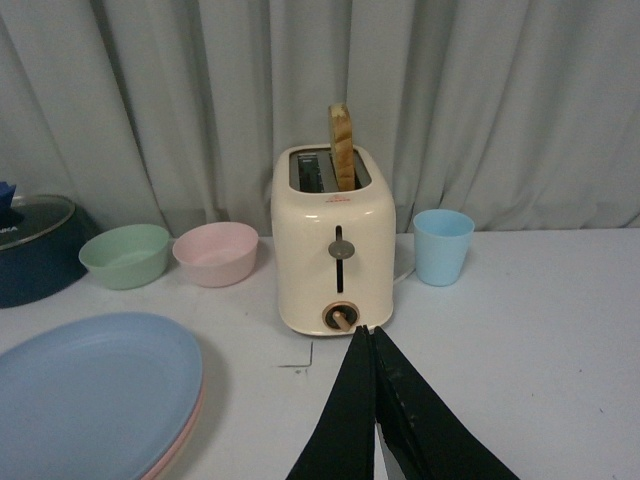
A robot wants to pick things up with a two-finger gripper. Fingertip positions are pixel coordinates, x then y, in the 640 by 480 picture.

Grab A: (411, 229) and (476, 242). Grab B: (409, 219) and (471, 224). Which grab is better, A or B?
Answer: A

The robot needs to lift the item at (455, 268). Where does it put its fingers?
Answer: [[406, 235], [475, 245]]

